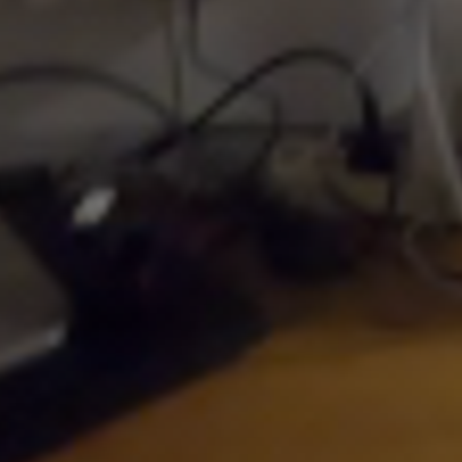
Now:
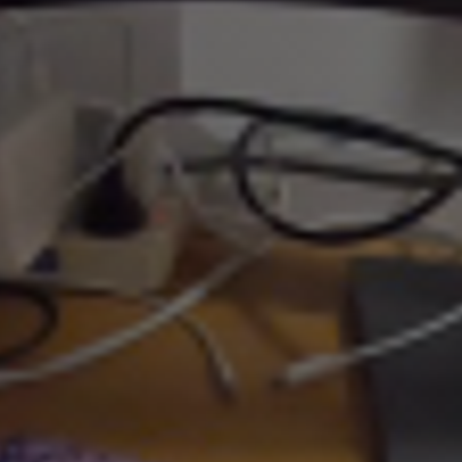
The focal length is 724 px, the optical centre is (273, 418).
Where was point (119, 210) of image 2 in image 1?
out of view
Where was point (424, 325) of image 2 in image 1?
out of view
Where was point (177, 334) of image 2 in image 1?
out of view
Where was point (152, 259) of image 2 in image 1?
out of view
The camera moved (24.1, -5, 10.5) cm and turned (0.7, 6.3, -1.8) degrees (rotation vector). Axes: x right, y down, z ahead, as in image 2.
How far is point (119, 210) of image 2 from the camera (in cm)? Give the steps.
Same point in image 1: out of view, so can't triangulate
Depth ~ 38.9 cm
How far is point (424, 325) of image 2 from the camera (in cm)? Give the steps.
Same point in image 1: out of view, so can't triangulate
Depth ~ 36.4 cm
